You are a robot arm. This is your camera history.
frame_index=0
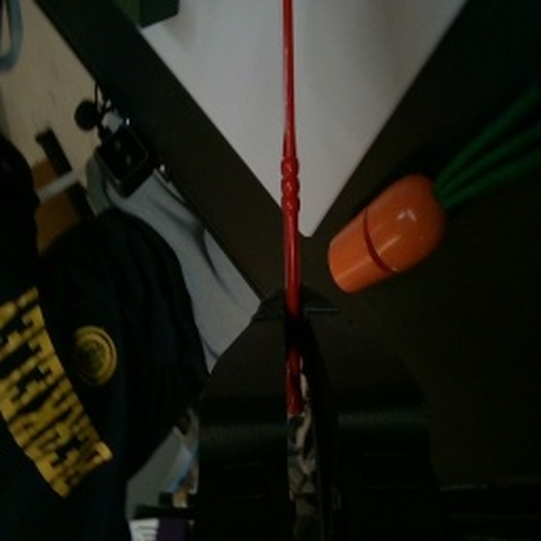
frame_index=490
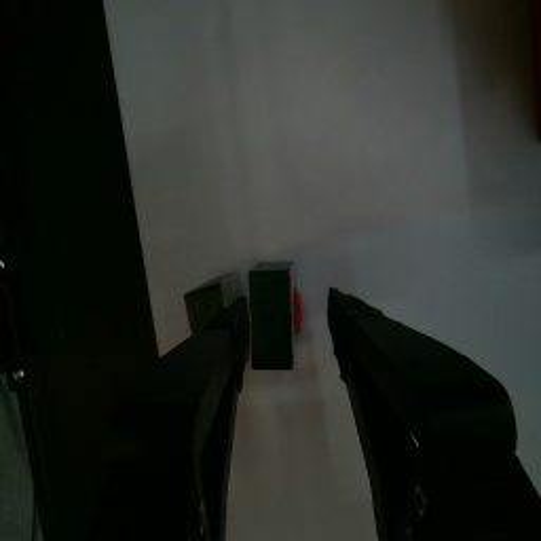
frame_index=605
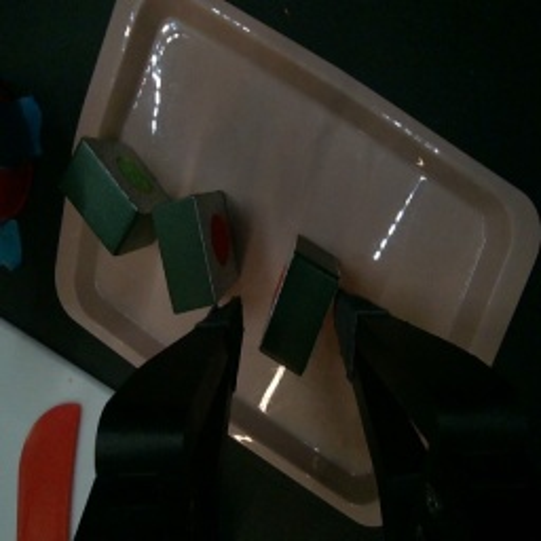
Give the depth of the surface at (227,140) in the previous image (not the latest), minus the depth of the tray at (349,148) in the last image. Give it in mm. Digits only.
38
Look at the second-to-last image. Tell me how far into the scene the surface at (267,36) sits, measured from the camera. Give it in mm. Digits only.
175
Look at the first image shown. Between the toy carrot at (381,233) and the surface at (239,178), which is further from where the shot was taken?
surface at (239,178)
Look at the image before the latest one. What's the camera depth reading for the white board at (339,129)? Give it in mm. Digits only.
175
